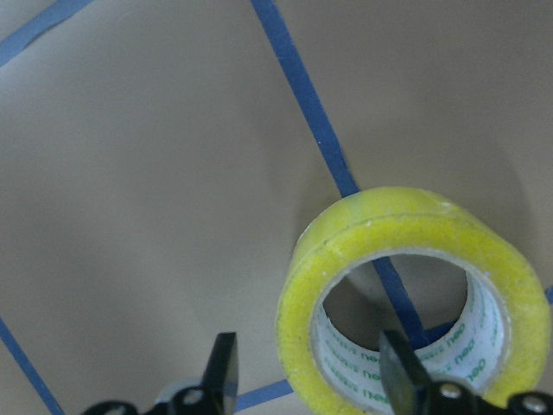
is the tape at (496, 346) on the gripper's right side Yes.
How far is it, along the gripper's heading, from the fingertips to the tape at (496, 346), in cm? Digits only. 0.8
